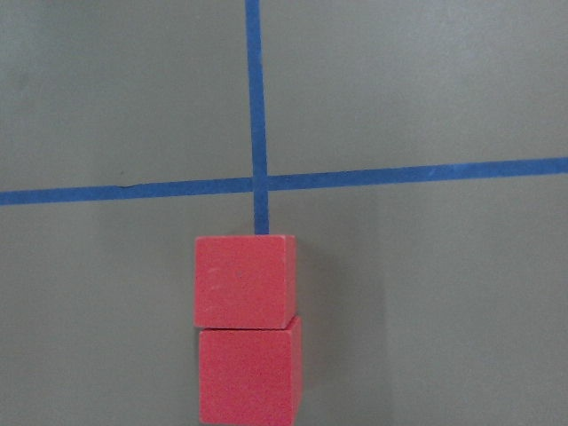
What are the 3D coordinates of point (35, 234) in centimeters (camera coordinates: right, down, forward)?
(-18.1, 1.7, 29.7)

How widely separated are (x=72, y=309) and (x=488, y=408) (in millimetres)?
281

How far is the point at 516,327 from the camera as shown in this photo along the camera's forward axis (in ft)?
0.807

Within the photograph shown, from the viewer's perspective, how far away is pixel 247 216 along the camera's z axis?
27.5cm

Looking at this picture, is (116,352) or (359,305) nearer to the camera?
(359,305)

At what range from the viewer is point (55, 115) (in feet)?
0.989

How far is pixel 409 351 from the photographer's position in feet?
0.833

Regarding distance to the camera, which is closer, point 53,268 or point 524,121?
point 524,121

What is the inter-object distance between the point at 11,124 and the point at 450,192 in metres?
0.318

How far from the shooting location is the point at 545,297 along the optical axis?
0.244 metres

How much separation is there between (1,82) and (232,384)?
282 mm

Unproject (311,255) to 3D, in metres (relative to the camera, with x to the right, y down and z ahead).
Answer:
(0.018, 0.028, 0.267)

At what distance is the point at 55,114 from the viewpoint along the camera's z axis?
0.301 m

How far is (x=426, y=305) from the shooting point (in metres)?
0.254

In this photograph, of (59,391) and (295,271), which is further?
(59,391)

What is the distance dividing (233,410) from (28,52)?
29.5 cm

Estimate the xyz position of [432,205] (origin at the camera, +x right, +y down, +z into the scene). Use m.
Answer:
(0.093, -0.004, 0.258)

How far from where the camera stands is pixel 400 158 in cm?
26.3

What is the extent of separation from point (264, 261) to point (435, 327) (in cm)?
11.7

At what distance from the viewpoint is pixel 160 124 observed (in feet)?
0.946

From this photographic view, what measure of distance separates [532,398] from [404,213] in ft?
0.434
